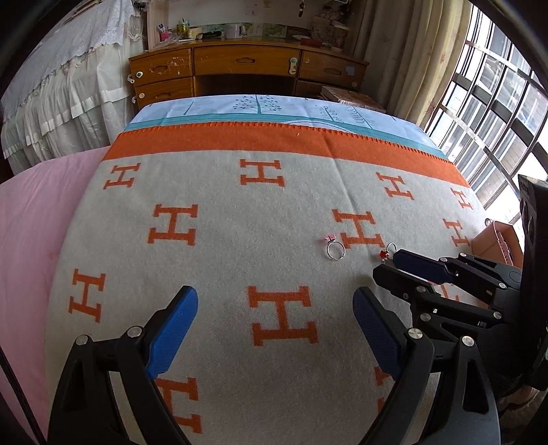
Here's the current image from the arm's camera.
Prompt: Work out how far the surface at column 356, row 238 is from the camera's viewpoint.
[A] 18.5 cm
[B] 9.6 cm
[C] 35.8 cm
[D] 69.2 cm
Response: A

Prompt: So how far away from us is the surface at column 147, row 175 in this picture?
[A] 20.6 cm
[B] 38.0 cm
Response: A

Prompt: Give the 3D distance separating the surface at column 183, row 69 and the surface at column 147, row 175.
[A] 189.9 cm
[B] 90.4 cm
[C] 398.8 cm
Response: B

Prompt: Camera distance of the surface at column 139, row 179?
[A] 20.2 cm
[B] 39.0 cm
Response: A

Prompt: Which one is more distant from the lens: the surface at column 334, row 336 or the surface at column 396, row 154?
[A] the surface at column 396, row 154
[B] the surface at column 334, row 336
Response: A

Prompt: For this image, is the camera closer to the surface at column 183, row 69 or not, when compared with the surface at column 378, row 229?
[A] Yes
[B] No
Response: B

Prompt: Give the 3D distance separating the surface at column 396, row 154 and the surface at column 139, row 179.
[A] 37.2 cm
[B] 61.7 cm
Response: A

